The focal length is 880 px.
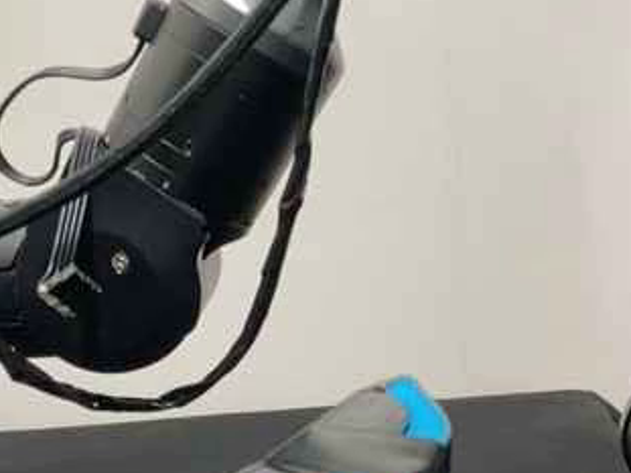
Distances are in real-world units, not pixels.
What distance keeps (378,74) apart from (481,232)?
0.476 ft

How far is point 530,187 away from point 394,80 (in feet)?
0.435

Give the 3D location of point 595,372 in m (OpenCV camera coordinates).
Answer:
(0.225, 0.110, 0.715)

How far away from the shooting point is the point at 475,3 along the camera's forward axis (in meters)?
0.667

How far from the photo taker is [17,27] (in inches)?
26.30

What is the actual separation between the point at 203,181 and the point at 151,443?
0.435 m

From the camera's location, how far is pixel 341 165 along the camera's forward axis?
2.263ft

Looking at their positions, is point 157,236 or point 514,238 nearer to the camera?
point 157,236

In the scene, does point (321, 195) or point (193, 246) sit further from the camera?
point (321, 195)

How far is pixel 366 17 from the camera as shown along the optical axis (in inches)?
26.42

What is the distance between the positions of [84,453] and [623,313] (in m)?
0.436

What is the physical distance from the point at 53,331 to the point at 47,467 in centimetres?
39.4

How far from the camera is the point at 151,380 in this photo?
0.753 m

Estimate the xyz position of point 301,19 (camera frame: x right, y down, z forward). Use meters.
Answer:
(-0.005, -0.066, 0.280)

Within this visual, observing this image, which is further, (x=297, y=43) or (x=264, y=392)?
(x=264, y=392)

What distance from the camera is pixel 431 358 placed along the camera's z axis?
71.3 cm

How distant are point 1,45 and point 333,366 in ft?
1.161

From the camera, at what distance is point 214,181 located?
29.2 centimetres

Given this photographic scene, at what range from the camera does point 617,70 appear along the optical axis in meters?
0.675

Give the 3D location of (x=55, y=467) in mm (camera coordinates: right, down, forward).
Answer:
(-195, 174, 651)

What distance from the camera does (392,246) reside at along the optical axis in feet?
2.294
